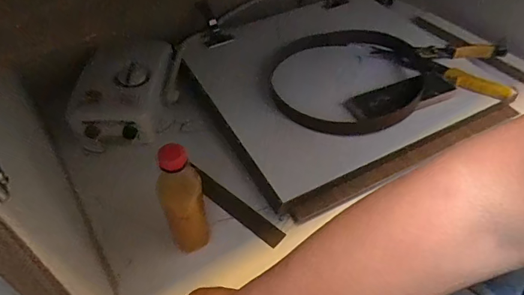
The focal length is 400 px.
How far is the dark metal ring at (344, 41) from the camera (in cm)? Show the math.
Edge pixels: (268, 82), (423, 82)
Physical span ≈ 26.7 cm
Apparent span = 423 − 268 = 155 px
Depth = focal length × physical span / apparent span = 400 × 26.7 / 155 = 68.9 cm
